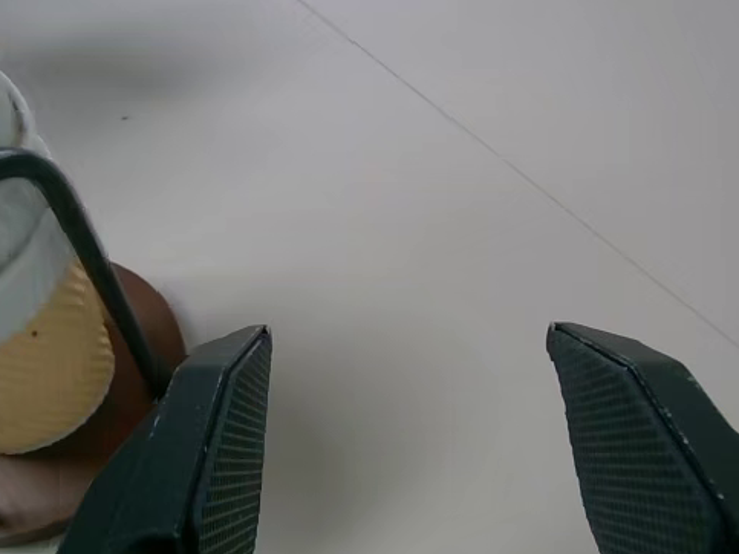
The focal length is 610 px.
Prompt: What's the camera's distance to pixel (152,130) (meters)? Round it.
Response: 0.29 m.

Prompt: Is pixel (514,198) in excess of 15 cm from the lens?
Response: Yes.

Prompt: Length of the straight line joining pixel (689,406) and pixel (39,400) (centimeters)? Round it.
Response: 16 cm.

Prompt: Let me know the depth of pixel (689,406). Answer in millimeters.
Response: 71 mm.

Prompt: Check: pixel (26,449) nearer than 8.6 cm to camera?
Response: No.

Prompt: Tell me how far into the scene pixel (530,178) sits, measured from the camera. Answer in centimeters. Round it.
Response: 30 cm.

